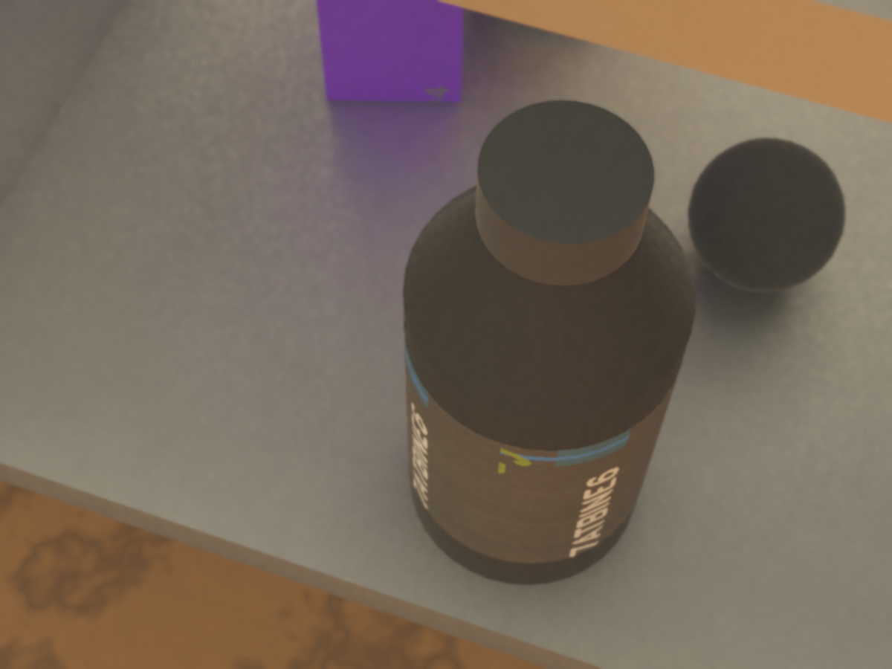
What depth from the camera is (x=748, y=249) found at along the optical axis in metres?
0.350

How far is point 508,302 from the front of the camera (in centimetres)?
25.0

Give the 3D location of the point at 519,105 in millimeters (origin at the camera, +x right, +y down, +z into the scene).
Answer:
(21, -66, 408)

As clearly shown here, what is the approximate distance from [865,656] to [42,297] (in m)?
0.226

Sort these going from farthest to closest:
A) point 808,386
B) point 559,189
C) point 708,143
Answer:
point 708,143
point 808,386
point 559,189

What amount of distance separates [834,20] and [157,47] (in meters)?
0.311

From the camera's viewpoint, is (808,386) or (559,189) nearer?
(559,189)

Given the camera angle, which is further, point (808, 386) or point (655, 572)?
point (808, 386)

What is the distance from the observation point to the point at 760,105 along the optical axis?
409 millimetres

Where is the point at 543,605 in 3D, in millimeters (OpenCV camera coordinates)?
(23, 64, 334)

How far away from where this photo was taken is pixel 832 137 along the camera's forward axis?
403 millimetres

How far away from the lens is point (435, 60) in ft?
1.285

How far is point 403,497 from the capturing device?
0.348 meters

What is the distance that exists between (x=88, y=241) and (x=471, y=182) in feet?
0.348

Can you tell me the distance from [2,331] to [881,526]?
0.228 m

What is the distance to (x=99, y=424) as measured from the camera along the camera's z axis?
35.7 centimetres

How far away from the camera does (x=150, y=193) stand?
392mm
